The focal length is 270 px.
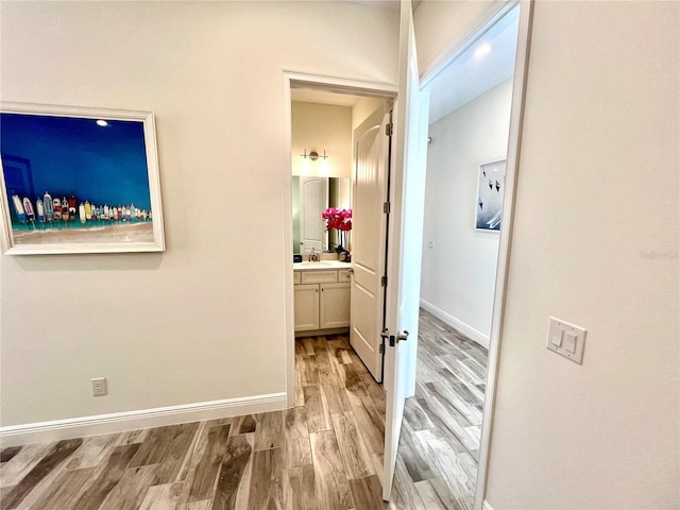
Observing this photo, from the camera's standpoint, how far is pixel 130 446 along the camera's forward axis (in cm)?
171

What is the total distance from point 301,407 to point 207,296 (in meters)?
1.09

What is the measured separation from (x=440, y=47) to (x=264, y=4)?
112 cm

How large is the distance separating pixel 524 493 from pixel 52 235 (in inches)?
105

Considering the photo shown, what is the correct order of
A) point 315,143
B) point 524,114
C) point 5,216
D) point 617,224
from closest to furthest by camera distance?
point 617,224 < point 524,114 < point 5,216 < point 315,143

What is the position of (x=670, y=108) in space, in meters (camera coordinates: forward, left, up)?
(0.65, -0.79, 0.35)

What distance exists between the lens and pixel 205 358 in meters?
1.90

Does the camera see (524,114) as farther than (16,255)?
No

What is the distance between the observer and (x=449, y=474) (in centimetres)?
154

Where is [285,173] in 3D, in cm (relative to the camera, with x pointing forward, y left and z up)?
(183, 37, 55)

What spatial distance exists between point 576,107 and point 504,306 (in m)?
0.74

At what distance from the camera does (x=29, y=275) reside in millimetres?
1587

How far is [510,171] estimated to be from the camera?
1097mm

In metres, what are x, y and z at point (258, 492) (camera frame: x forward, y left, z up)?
(1.43, 0.43, -1.25)

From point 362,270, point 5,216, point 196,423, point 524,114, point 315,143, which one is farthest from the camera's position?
point 315,143

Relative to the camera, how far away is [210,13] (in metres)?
1.63

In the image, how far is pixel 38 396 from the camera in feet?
5.55

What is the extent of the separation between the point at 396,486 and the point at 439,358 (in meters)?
1.53

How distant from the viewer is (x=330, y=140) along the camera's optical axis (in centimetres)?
332

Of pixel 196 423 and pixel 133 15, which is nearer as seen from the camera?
pixel 133 15

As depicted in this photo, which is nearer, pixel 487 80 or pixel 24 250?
pixel 24 250

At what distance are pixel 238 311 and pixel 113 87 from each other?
59.5 inches

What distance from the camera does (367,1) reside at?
1.80m
